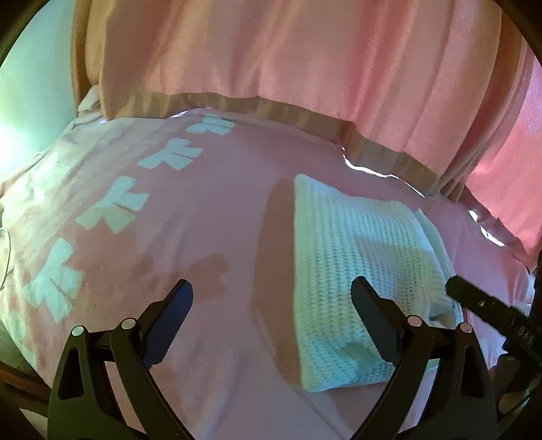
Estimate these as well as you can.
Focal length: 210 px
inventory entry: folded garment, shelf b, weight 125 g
Does the folded white knit garment at column 362, row 264 fall at a range of less than 20 in from the camera? (Y/N)
Y
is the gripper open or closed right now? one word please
open
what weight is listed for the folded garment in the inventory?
125 g
What margin of depth does the surface at column 294, row 60 have over the surface at column 402, row 303 in inches? Roughly is fine. Reply in plain English.
Roughly 7 in.
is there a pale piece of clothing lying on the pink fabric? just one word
yes
How far is the surface at column 132, row 82 from me, looking through this camera in inches? Roughly is fine. Reply in plain English.
Estimated at 13 in.
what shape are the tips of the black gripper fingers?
rounded, like ovals
